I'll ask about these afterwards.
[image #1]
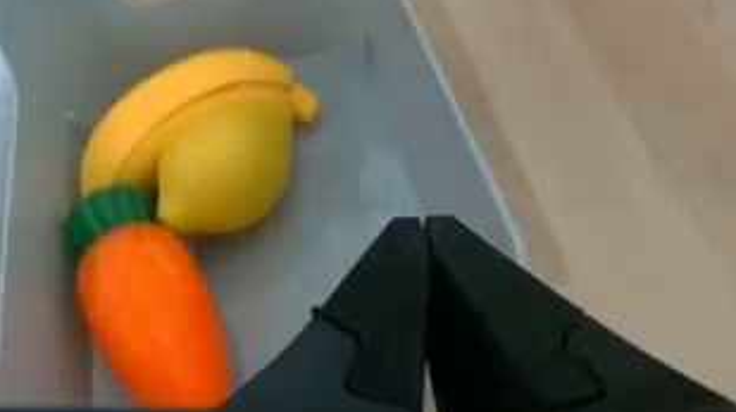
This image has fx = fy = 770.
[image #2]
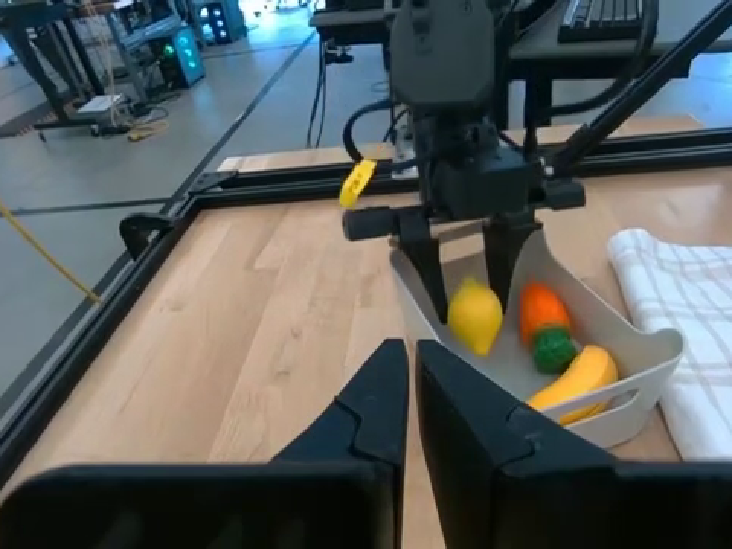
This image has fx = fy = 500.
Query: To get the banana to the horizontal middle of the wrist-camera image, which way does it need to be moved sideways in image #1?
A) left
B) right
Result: B
